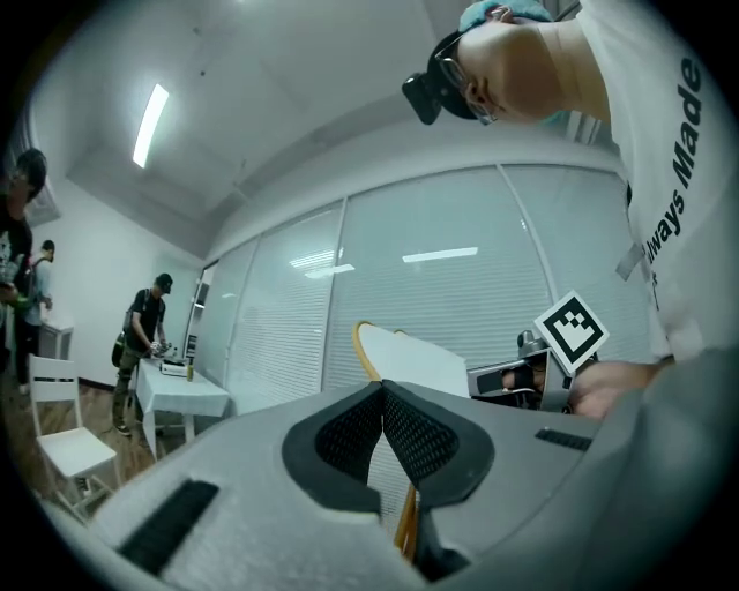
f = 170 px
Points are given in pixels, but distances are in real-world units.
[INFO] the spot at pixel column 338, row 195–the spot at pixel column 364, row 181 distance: 22 cm
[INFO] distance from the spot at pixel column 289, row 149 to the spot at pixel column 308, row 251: 161 cm
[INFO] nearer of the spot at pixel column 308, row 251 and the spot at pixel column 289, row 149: The spot at pixel column 308, row 251
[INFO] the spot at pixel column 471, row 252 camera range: 72 cm
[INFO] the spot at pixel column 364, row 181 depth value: 116 cm
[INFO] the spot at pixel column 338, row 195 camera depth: 121 cm
